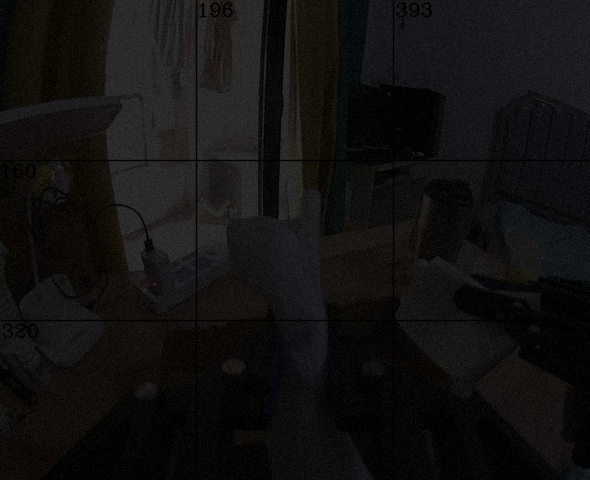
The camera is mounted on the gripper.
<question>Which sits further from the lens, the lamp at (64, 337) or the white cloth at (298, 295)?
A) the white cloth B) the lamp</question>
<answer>B</answer>
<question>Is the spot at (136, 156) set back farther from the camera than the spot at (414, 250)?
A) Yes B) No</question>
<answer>A</answer>
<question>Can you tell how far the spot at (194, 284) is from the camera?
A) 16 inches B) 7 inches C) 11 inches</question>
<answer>A</answer>
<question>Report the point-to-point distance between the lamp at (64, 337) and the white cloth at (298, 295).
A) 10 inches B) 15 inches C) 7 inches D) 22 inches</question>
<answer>B</answer>
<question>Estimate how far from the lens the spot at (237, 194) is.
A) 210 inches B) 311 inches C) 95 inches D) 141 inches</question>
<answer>C</answer>
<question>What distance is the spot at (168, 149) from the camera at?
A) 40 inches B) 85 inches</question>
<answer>B</answer>
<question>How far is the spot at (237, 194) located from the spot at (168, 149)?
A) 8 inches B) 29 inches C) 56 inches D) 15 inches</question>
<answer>B</answer>
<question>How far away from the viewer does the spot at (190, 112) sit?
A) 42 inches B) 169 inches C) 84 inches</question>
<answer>C</answer>
